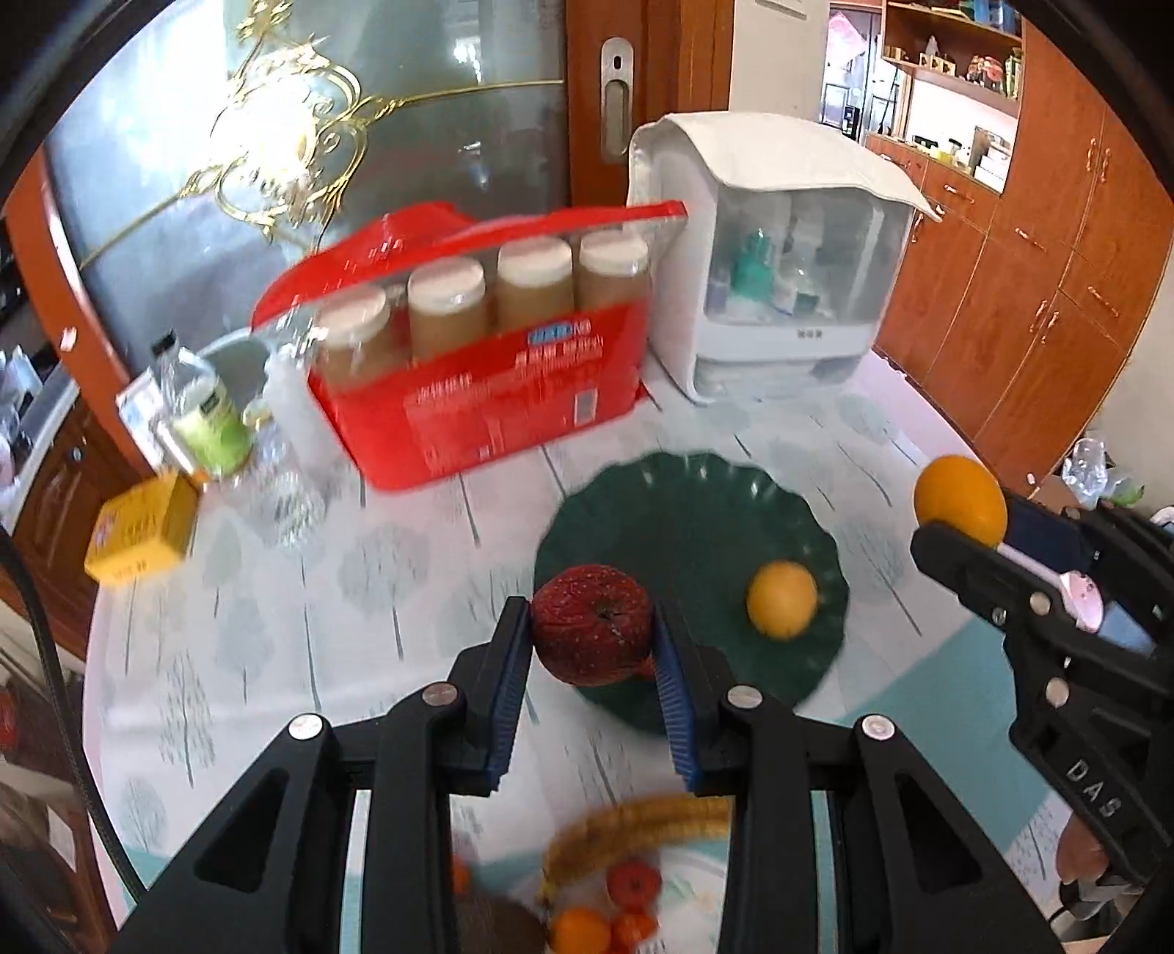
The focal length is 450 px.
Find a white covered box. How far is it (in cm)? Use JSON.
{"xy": [778, 278], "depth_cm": 37.1}
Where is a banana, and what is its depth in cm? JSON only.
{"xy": [638, 826], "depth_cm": 20.9}
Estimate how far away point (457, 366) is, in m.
0.309
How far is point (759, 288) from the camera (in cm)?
39.5
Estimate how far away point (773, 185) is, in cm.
26.2
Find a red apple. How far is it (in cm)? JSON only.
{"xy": [591, 632], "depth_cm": 10.5}
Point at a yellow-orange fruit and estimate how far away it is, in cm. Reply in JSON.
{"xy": [782, 599], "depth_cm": 28.4}
